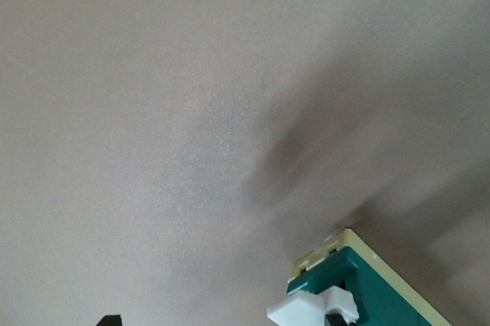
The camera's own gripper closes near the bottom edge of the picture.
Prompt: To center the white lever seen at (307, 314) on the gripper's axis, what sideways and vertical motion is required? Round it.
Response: 4 cm right, 1 cm up

